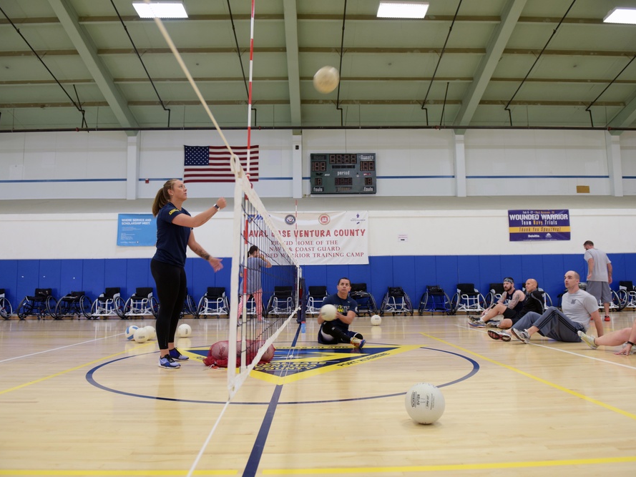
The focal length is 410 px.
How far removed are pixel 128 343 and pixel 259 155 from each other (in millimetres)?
8849

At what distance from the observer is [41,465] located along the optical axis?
2071 mm

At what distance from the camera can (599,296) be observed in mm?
9953

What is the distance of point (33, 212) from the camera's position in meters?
14.4

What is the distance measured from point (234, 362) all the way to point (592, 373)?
3.72 meters

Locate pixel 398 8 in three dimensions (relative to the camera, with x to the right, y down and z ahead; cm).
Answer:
(213, -610, 1089)

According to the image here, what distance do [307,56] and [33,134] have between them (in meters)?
10.1

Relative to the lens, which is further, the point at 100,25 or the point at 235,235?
the point at 100,25

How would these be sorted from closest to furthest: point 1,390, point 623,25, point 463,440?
1. point 463,440
2. point 1,390
3. point 623,25

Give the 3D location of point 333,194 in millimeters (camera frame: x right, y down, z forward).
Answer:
(531, -1483, 13727)

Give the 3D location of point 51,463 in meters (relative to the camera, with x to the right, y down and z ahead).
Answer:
(-1.35, 1.14, 2.11)

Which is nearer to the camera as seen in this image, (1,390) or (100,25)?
(1,390)

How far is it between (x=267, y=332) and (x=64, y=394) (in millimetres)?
3263

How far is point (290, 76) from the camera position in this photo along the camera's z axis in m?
12.4

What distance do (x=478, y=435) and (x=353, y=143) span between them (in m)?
12.9

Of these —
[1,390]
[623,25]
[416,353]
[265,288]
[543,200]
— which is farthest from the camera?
[543,200]

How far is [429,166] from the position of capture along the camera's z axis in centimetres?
1448

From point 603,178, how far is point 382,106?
329 inches

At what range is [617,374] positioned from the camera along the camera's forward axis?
4.05m

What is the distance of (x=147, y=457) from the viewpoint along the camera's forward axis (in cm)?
216

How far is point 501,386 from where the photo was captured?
3.61m

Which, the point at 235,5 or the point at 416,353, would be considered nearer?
the point at 416,353

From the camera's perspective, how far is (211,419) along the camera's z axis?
2791 mm
